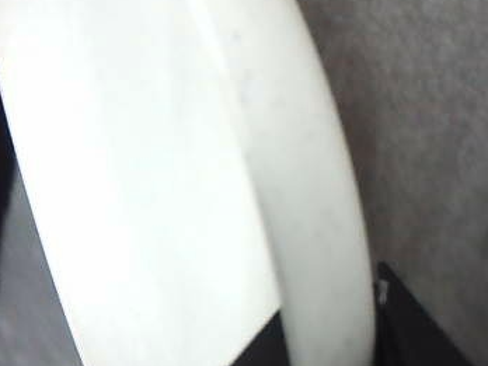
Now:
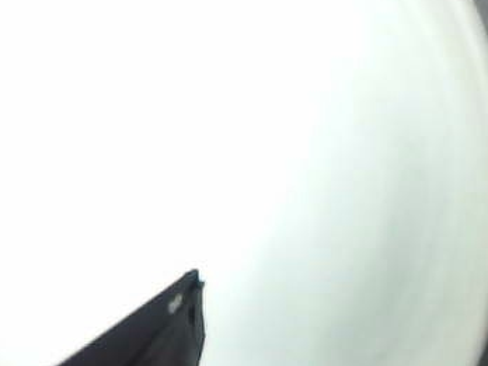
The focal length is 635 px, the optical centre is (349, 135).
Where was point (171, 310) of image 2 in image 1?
on the gripper
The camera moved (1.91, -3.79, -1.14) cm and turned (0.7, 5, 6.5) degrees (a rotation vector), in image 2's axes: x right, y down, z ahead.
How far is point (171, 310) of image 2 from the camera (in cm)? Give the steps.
Match in image 1: it moves with the camera, so can't triangulate
Estimated depth ≈ 10.4 cm
